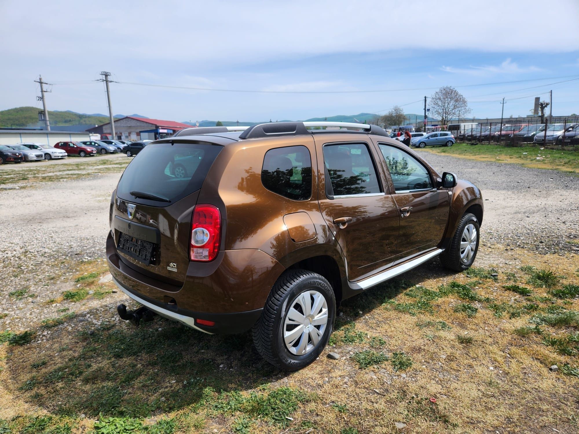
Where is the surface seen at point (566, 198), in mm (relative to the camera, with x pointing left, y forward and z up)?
(-7084, 9688, 485)

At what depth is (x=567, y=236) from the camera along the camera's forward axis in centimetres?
632

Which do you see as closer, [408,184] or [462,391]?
[462,391]

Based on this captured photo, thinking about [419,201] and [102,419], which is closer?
[102,419]

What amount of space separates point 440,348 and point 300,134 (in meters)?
2.21

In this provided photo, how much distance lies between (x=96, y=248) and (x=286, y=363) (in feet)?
15.8

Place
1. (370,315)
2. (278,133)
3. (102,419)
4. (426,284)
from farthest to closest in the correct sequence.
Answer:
(426,284)
(370,315)
(278,133)
(102,419)

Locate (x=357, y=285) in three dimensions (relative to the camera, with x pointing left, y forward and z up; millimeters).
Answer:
(-613, 3434, -618)

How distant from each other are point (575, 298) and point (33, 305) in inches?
237

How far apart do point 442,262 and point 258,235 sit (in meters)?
3.22

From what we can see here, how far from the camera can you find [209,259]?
2.55m

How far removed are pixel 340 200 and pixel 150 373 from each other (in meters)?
2.10

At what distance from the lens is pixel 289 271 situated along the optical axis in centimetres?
290

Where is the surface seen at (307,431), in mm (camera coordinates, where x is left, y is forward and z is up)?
(-112, 2422, -1371)

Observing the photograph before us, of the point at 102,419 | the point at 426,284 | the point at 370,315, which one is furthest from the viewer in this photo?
the point at 426,284

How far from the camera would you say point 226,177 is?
2637 mm

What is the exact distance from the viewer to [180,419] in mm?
2527

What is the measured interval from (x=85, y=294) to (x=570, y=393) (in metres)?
4.85

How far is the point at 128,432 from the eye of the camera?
243 centimetres

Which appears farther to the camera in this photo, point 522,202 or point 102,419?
point 522,202

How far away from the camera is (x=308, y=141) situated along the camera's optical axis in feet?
10.5

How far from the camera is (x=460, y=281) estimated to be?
473 cm

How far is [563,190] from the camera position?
1082 cm
